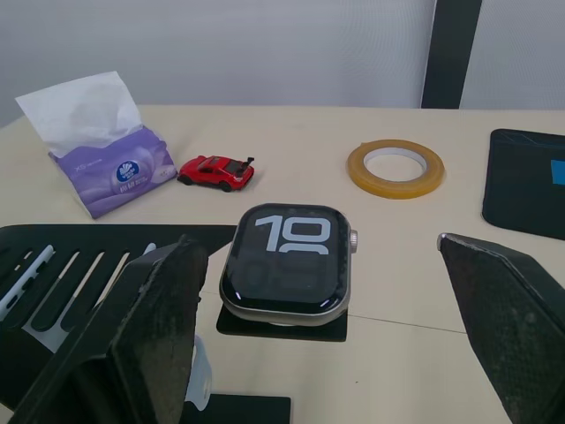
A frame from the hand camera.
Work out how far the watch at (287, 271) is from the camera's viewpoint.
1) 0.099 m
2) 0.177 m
1) 0.099 m
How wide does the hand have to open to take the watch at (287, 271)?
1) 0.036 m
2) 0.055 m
1) 0.036 m
